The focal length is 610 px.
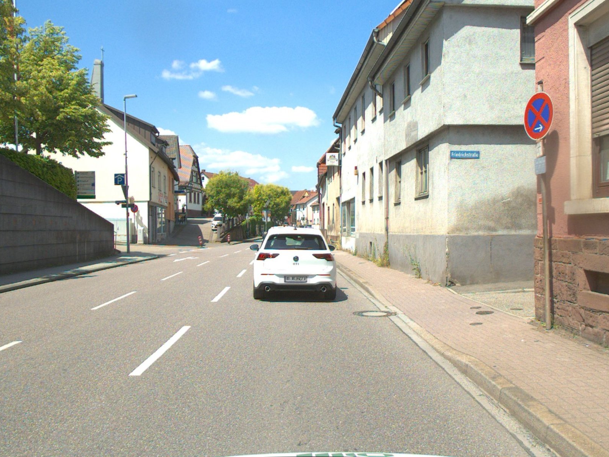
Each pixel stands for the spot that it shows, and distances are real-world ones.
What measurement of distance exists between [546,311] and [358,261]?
612 inches

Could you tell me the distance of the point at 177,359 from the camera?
7.01m

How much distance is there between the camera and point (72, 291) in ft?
48.6

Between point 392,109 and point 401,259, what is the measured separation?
4471 millimetres

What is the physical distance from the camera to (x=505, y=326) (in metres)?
8.56

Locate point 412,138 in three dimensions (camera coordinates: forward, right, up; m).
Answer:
(16.09, 2.83, 2.25)

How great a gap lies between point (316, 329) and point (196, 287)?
256 inches

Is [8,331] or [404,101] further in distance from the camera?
[404,101]

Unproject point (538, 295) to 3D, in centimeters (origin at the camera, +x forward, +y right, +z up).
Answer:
(848, 324, -88)

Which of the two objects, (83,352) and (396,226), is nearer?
(83,352)

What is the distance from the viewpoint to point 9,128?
90.6 feet

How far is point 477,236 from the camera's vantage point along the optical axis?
1321 centimetres

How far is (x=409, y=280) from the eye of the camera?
50.4 ft

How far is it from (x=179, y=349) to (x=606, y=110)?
5.75 meters

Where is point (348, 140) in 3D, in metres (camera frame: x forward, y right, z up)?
(32.46, 2.32, 4.45)

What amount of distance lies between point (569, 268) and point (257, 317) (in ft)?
16.4

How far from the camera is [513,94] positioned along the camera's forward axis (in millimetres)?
13202

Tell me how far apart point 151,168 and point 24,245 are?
2826 cm

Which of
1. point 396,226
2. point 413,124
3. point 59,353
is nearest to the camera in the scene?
point 59,353

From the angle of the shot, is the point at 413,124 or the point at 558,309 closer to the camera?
the point at 558,309

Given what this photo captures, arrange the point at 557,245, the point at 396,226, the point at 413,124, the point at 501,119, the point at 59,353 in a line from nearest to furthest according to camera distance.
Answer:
the point at 59,353 → the point at 557,245 → the point at 501,119 → the point at 413,124 → the point at 396,226

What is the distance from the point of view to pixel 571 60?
752 centimetres

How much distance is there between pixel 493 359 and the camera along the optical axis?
21.3ft
